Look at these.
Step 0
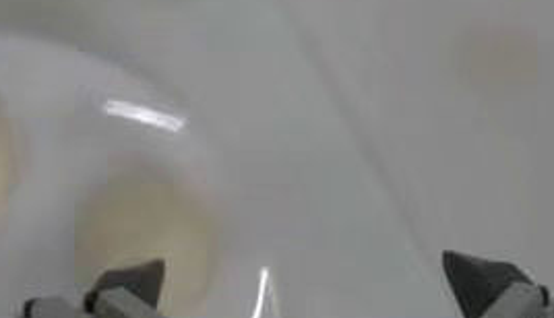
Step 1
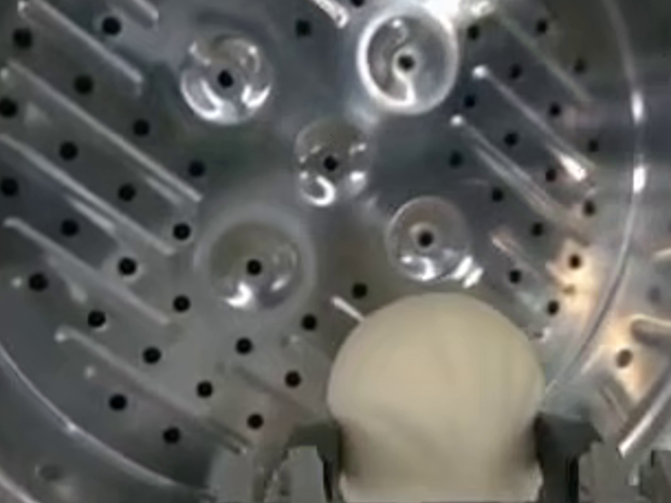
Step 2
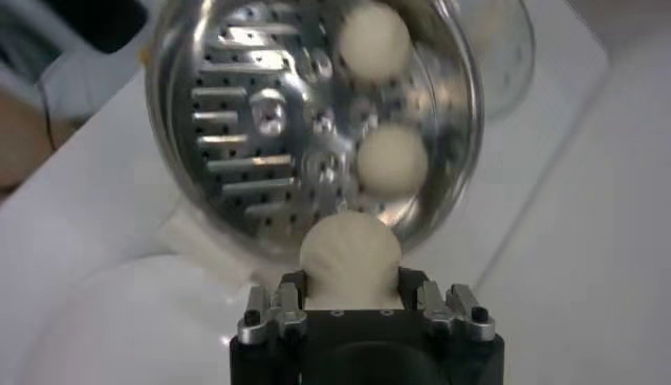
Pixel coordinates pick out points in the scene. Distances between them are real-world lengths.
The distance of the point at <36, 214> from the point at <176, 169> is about 28.8 cm.
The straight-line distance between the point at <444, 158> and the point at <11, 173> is 131.9 cm.
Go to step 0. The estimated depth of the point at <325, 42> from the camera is 56.9 cm.
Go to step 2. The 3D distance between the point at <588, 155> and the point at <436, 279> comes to 34.6 cm.
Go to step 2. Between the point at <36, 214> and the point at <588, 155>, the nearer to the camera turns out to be the point at <36, 214>.
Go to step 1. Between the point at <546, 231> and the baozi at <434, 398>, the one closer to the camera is the baozi at <434, 398>.
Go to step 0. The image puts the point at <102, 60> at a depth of 43.1 cm.
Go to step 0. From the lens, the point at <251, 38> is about 54.4 cm away.
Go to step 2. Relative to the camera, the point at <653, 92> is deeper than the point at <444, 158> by 20.5 cm.
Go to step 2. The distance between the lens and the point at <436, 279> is 56.2 cm.
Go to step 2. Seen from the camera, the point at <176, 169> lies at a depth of 25.2 cm.
